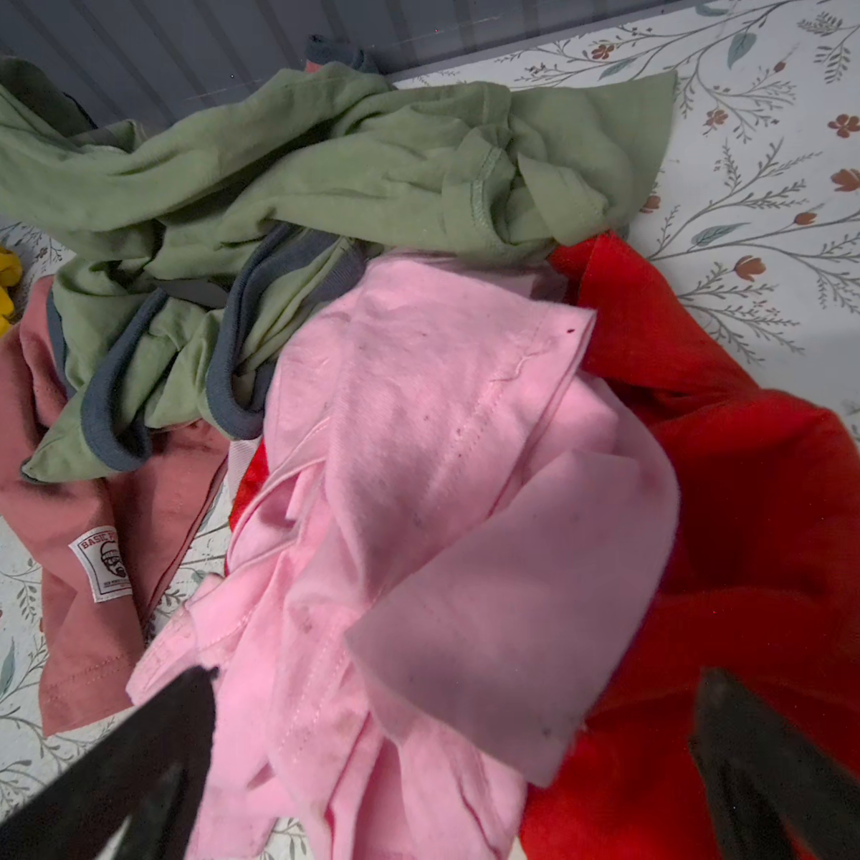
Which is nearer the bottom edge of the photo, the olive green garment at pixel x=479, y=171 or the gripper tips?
the gripper tips
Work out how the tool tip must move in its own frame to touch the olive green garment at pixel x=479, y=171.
right: 1.4 cm, up: 8.2 cm, forward: 21.6 cm
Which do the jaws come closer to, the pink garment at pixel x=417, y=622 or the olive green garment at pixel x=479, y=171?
the pink garment
